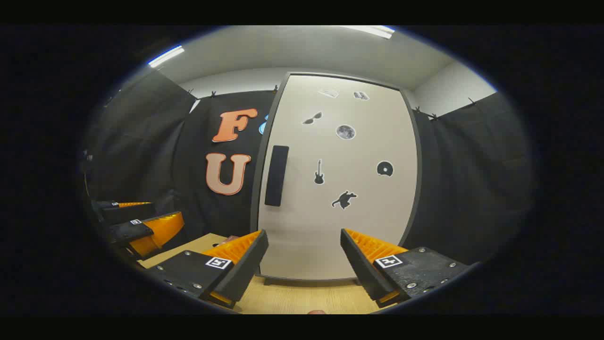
- I'm wondering how far the pale door seen at (x=339, y=189) is from the surface at (x=315, y=180). Measure in millimetres.
- roughly 59 mm
- I'd like the distance from the camera to the surface at (x=239, y=118). Measure in millimetres.
- roughly 893 mm
- Let me know how far beyond the pale door seen at (x=339, y=189) the surface at (x=218, y=195) sits along the viewing direction. Measure in millimetres.
- roughly 543 mm
- Say the depth of the surface at (x=291, y=184). Measure in millimetres.
- roughly 323 mm
- what depth is the surface at (x=368, y=222) at
Measure in millimetres.
- roughly 311 mm
- In the actual world, the surface at (x=291, y=184) is how far from the surface at (x=368, y=222) in millimetres?
- roughly 208 mm
- I want to know how far the surface at (x=315, y=180) is from the camera. Measure in millimetres.
- roughly 324 mm
